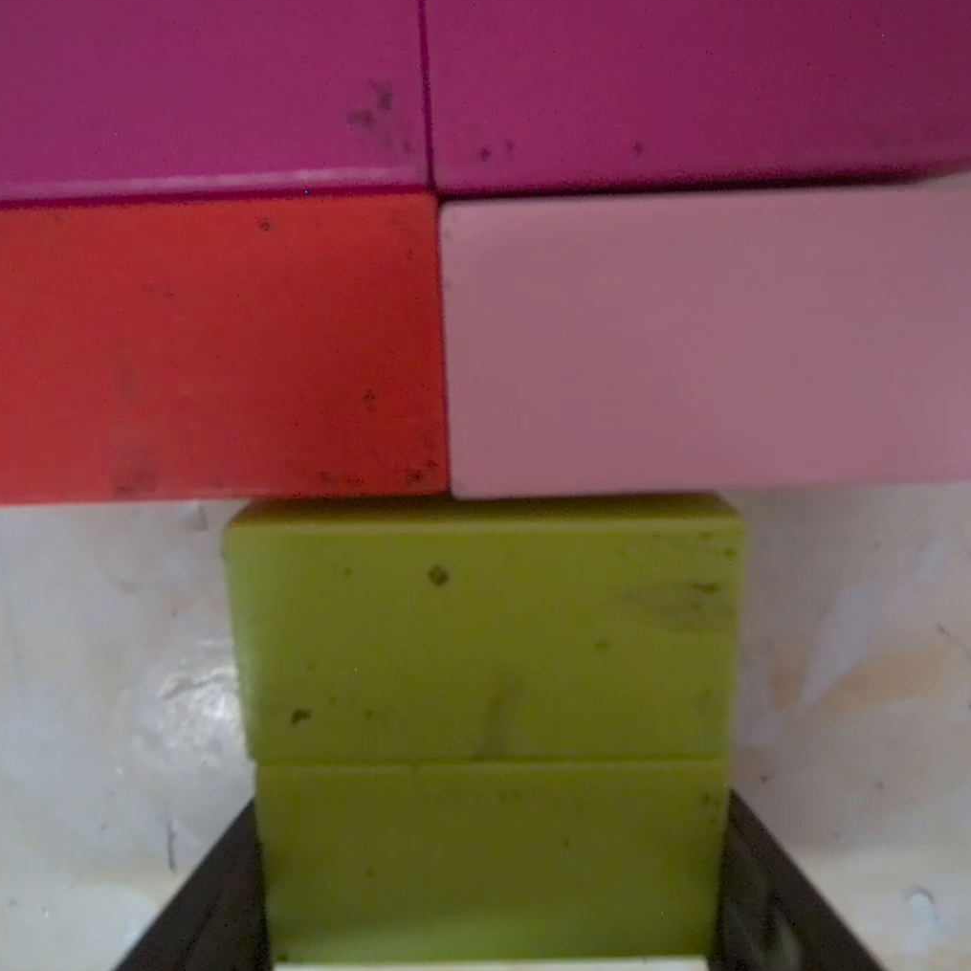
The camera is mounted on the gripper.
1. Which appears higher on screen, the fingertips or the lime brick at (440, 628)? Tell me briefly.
In the photo, the lime brick at (440, 628) appears higher than the fingertips.
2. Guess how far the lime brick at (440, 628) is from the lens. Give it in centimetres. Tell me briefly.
The depth is 7.7 cm.
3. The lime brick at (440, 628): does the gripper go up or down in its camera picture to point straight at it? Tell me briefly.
It's up.
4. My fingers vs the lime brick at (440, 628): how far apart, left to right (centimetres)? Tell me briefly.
0.5 cm to the left.
